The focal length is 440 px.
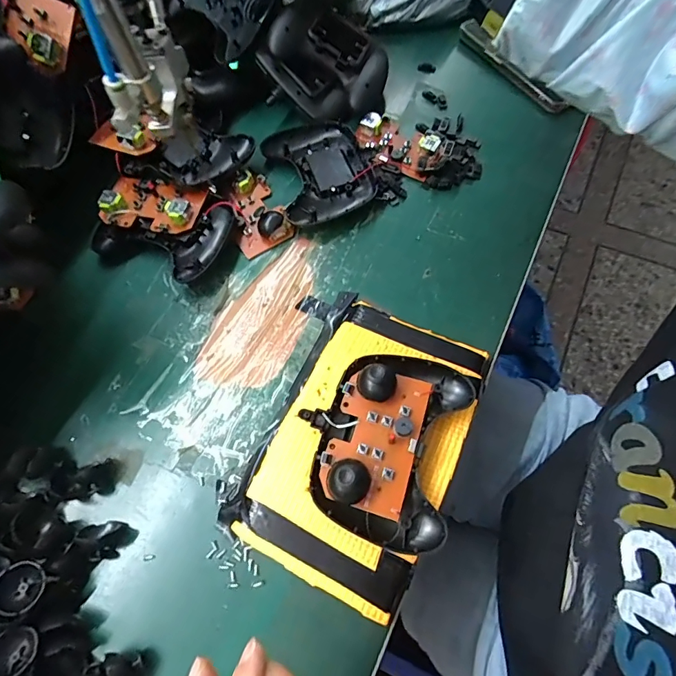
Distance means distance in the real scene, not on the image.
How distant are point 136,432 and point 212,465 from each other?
67mm

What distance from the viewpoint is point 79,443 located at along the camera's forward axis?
0.33 m

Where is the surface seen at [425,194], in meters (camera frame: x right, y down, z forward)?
(0.084, -0.138, 0.421)

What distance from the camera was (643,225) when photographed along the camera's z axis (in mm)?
1320

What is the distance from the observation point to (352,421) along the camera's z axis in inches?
11.67

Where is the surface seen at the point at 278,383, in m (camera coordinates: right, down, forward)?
(-0.047, 0.035, 0.344)

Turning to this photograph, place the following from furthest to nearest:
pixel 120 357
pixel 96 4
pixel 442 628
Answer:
pixel 442 628, pixel 120 357, pixel 96 4

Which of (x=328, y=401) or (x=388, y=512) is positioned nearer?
(x=388, y=512)

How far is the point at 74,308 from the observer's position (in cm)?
37.6

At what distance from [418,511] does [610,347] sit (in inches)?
44.03

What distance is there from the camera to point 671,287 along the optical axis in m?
1.24

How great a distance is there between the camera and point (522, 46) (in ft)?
1.02

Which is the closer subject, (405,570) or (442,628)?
(405,570)

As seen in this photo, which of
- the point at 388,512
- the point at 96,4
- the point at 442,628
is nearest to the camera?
the point at 96,4

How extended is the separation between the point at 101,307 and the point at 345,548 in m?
0.28

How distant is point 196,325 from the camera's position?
370mm

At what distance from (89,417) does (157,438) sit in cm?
6.1

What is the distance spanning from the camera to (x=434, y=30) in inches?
20.08

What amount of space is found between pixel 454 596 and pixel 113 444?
33.8 centimetres

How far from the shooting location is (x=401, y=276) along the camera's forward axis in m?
0.38

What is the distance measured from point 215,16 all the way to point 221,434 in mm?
425

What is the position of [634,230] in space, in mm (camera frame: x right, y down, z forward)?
(885, -320, 1309)

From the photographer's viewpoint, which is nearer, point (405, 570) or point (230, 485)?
point (405, 570)
